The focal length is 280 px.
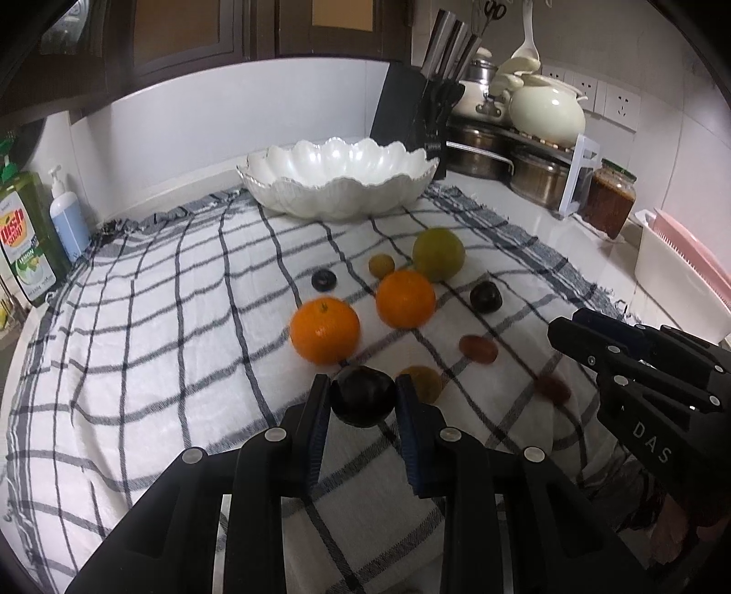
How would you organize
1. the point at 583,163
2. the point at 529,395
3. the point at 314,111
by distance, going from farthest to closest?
the point at 314,111
the point at 583,163
the point at 529,395

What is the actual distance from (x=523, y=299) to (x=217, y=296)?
287 millimetres

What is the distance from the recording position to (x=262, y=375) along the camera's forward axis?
176 mm

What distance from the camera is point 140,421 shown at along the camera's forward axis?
14.0cm

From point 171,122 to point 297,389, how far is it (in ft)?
1.60

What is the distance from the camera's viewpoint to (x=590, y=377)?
16.8 centimetres

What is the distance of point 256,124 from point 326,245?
13.14 inches

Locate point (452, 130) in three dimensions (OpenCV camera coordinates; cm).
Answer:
(19.0, -37.9, 48.1)

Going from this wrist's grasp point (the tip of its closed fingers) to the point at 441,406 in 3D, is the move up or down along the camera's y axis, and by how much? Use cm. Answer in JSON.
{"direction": "down", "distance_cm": 2.4}

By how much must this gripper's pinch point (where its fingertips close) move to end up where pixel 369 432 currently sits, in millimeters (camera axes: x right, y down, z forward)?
(5, 35, 20)

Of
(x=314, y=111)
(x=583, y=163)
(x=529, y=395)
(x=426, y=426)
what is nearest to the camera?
(x=426, y=426)

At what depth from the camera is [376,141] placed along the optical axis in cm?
48.8

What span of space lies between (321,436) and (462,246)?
8.07 inches

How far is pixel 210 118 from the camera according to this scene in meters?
0.35

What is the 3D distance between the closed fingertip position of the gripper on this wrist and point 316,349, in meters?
0.05

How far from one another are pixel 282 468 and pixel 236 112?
1.772ft

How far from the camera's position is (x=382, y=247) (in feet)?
0.96

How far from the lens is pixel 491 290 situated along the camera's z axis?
213mm

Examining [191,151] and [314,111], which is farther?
[314,111]

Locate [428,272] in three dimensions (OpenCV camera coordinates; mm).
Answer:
(58, -33, 238)

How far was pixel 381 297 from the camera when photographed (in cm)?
19.8

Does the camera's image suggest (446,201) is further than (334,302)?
Yes

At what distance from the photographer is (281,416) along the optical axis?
15.6 cm

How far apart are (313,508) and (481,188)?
1.837ft

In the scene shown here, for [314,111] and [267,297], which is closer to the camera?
[267,297]

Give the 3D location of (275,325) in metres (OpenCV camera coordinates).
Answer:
(-0.067, 0.012, 0.210)

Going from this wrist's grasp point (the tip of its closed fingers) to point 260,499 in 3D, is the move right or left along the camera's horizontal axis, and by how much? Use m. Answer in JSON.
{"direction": "left", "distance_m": 0.022}
